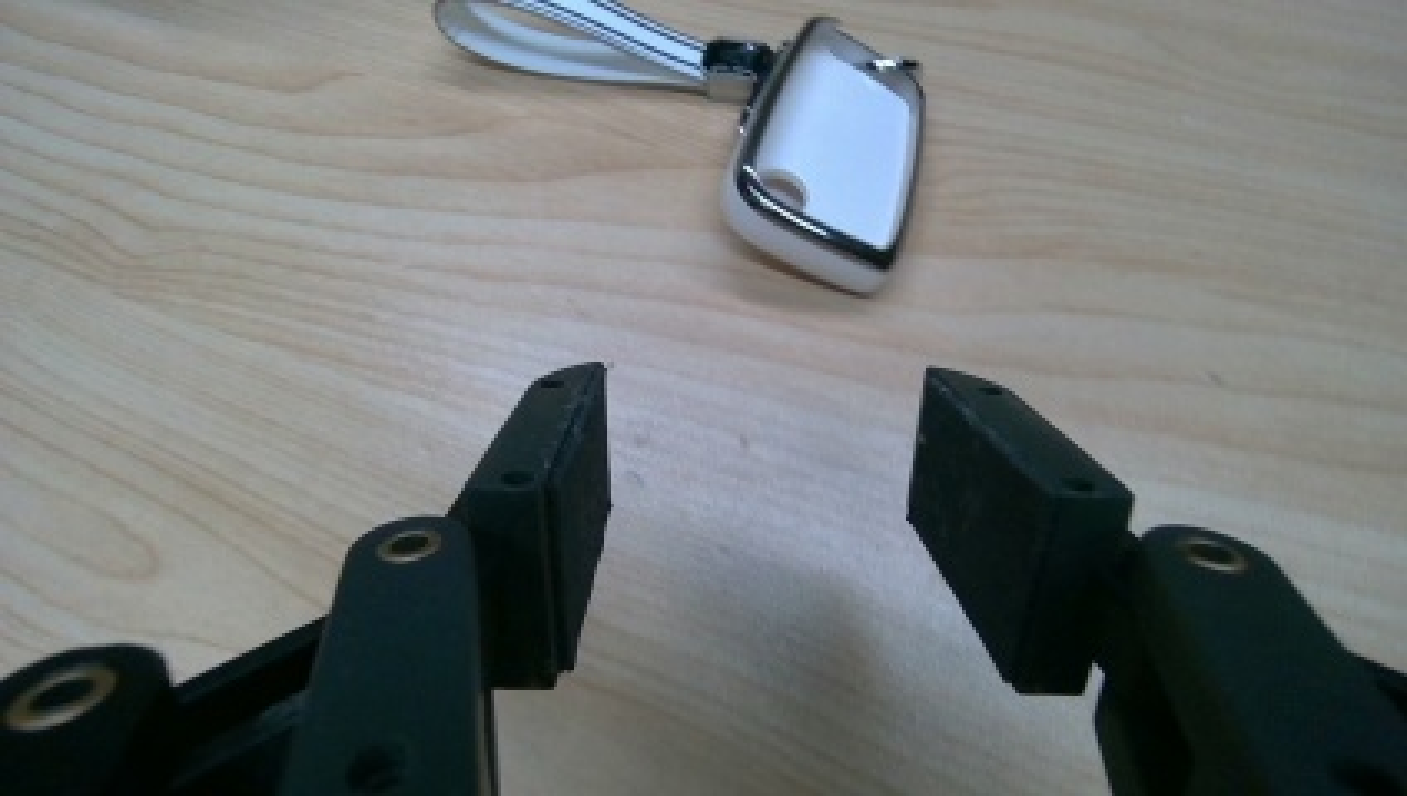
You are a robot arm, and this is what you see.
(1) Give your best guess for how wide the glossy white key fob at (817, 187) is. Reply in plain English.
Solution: The true width of the glossy white key fob at (817, 187) is 4.0 cm.
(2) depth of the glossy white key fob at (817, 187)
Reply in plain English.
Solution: In camera coordinates, the glossy white key fob at (817, 187) has a depth of 15.1 cm.
